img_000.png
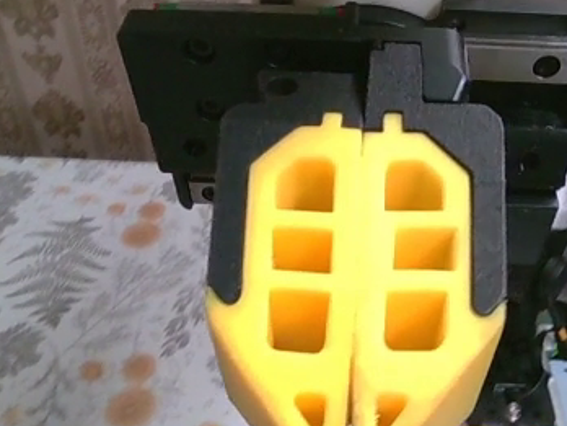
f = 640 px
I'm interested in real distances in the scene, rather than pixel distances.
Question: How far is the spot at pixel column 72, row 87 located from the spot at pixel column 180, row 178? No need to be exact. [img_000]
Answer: 71 centimetres

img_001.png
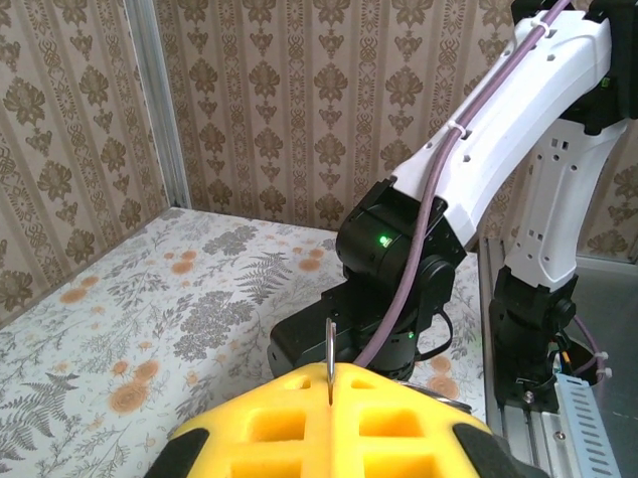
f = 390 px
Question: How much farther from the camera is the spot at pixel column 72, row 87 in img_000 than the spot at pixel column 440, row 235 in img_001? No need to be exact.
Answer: 56 centimetres

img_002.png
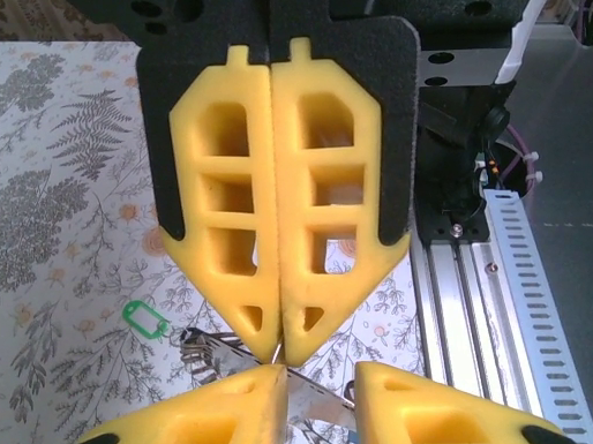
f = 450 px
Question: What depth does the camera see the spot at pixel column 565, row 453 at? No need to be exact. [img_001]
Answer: 43 centimetres

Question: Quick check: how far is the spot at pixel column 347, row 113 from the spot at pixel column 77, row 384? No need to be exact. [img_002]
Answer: 40 centimetres

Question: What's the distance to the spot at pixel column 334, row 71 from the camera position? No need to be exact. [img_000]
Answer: 13 centimetres

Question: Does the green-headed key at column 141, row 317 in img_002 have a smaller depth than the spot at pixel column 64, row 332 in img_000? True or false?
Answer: true

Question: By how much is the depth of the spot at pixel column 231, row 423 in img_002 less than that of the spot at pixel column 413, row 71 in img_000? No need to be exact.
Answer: 5 centimetres

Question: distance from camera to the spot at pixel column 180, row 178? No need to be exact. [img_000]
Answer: 16 centimetres

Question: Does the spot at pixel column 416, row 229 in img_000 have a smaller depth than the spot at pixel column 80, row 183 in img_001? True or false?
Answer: true

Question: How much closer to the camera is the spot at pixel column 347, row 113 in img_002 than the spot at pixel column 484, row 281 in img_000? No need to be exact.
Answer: 2 centimetres

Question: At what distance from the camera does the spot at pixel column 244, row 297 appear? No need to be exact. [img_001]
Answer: 66 centimetres

